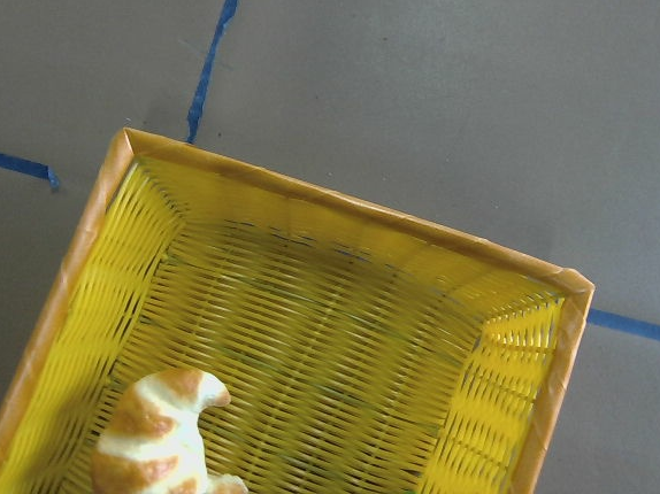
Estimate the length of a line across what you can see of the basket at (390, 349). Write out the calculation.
True span ≈ 28.1 cm
Edges: (44, 308), (539, 466)
Span in the image = sqrt((539 - 44)^2 + (466 - 308)^2) = 520 px
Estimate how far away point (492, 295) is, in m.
0.330
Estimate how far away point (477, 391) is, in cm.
33.2
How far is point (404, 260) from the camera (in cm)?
33.7
